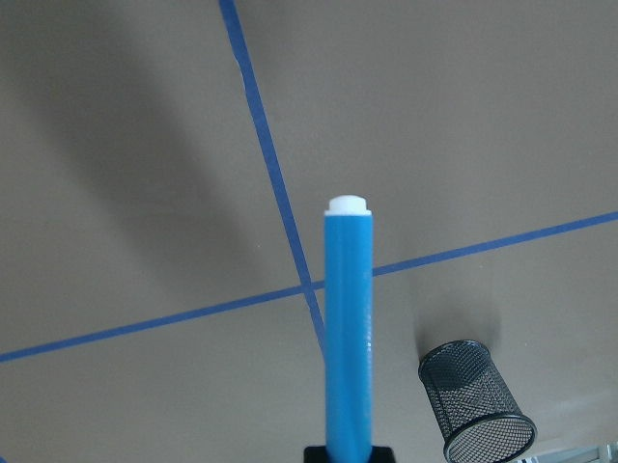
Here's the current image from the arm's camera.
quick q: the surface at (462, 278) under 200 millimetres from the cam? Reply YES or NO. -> NO.
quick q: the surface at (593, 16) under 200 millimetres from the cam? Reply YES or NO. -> NO.
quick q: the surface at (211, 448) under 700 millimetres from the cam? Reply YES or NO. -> YES.
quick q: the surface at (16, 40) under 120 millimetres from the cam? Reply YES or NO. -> NO.
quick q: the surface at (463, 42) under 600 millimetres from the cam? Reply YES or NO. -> YES.
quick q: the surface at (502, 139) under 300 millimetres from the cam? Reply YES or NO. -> NO.
